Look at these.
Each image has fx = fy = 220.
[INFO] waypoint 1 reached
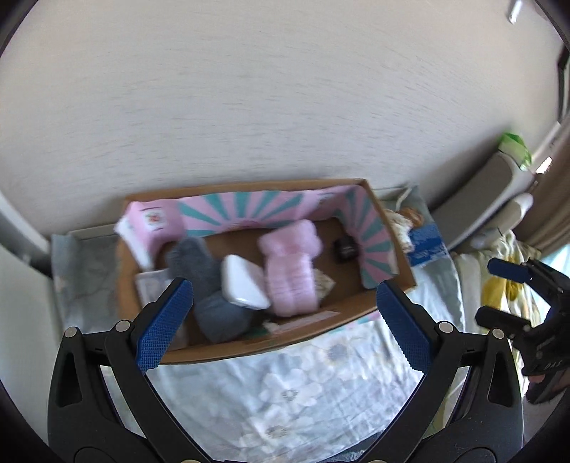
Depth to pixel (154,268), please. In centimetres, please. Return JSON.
{"result_cm": 26.3}

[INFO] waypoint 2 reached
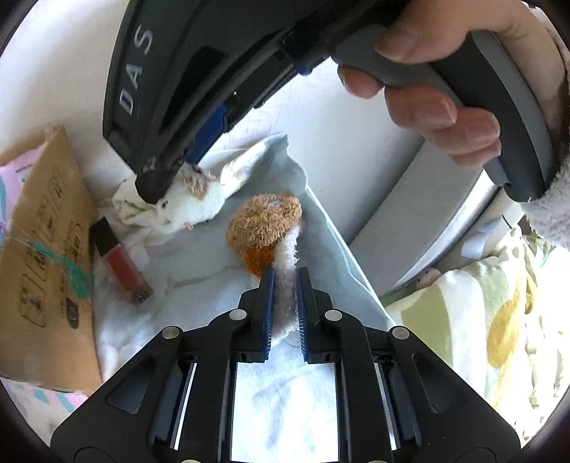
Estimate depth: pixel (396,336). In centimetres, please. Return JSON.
{"result_cm": 6.6}

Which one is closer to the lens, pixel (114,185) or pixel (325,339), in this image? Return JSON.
{"result": "pixel (325,339)"}

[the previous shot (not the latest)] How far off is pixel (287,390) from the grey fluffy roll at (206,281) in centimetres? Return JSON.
{"result_cm": 20.4}

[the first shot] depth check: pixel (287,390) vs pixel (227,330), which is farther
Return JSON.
{"result": "pixel (287,390)"}

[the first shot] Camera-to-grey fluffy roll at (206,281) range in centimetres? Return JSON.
{"result_cm": 23.0}

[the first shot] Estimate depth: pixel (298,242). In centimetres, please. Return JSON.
{"result_cm": 29.6}

